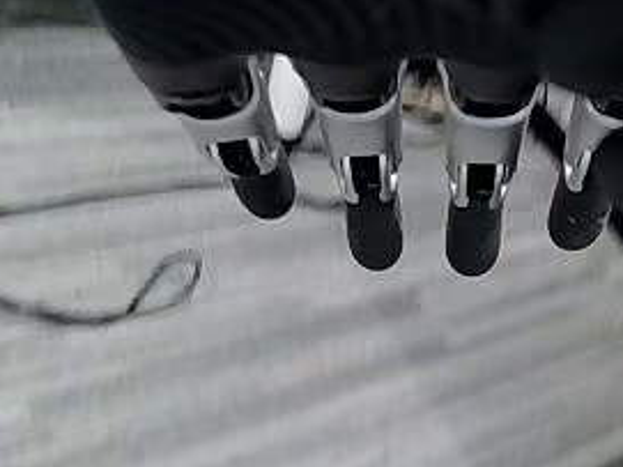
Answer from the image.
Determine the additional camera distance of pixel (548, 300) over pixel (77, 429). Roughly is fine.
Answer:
roughly 23 centimeters
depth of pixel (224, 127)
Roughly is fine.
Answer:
roughly 15 centimeters
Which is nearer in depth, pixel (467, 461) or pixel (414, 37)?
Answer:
pixel (414, 37)
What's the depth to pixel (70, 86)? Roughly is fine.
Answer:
roughly 94 centimeters
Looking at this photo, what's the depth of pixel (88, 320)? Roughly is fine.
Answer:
roughly 74 centimeters
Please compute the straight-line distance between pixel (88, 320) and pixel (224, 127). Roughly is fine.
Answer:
roughly 63 centimeters
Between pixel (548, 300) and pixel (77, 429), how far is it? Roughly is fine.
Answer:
roughly 57 centimeters
